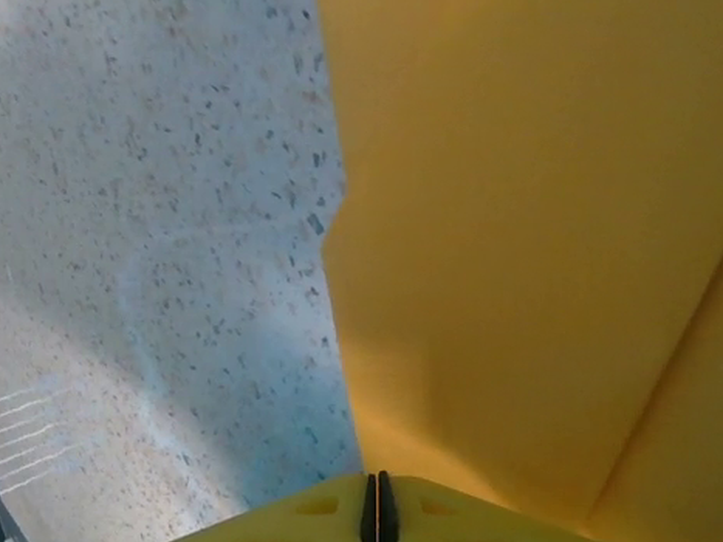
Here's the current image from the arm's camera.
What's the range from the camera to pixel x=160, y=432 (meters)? 0.218 m
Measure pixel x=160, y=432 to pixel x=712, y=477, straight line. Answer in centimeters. 18.8 cm
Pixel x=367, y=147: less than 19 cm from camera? yes
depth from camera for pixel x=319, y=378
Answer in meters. 0.132 m
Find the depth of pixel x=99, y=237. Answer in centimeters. 21.1 cm
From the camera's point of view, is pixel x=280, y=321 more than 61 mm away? yes
